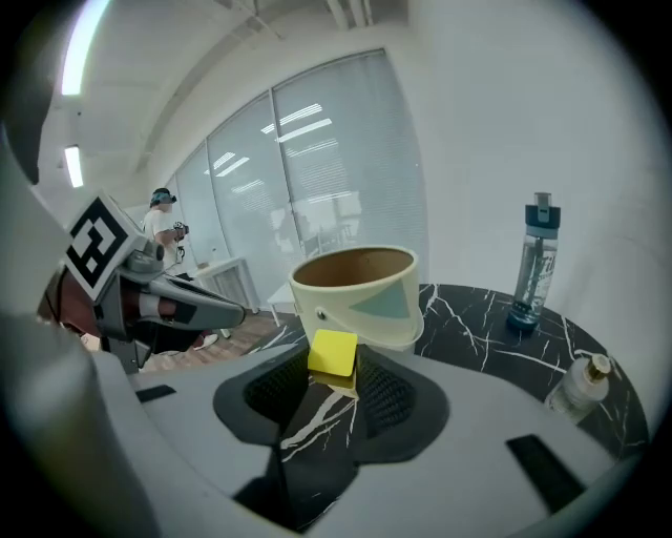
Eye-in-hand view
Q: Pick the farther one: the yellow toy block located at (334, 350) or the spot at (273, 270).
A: the spot at (273, 270)
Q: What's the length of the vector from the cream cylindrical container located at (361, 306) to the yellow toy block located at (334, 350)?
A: 50 millimetres
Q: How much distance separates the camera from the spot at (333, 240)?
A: 1371 millimetres
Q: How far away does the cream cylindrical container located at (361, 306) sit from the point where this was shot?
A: 143 millimetres
